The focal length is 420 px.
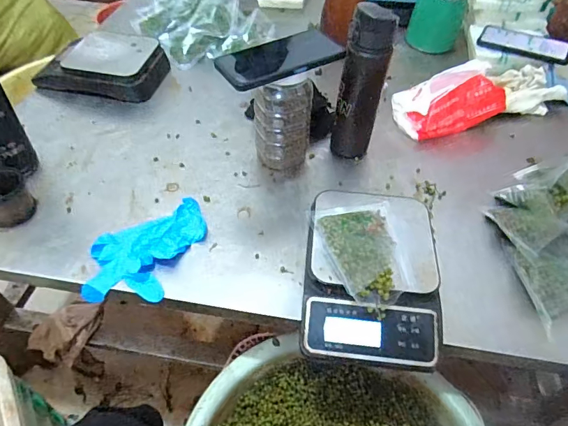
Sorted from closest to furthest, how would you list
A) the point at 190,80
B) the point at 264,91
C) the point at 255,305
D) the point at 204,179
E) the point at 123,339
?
1. the point at 255,305
2. the point at 264,91
3. the point at 204,179
4. the point at 123,339
5. the point at 190,80

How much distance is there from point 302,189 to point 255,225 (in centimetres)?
9.6

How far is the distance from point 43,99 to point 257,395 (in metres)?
0.631

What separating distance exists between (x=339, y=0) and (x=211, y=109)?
1.074 ft

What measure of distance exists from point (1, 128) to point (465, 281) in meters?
0.647

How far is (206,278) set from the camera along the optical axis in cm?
51.8

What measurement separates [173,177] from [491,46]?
0.658m

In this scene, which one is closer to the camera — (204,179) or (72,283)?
(72,283)

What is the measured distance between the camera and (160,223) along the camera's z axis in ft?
1.856

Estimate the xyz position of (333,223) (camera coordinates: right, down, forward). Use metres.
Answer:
(0.059, 0.013, 0.491)

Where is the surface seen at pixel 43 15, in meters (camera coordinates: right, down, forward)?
(-0.873, -0.716, 1.515)

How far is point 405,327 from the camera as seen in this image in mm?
454

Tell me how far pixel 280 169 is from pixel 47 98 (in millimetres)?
458

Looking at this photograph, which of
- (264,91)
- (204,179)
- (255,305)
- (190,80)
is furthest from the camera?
(190,80)

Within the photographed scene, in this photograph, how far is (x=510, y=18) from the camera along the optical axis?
0.849 meters

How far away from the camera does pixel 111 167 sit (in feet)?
2.121

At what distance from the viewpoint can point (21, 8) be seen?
4.787 feet

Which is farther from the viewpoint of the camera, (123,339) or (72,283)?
(123,339)

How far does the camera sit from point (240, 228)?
0.572m

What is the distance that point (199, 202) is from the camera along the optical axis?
599 mm

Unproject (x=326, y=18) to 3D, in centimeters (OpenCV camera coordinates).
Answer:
(8.4, -38.8, 83.4)

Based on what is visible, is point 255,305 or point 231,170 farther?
point 231,170

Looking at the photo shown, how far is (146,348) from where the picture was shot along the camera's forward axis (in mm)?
690
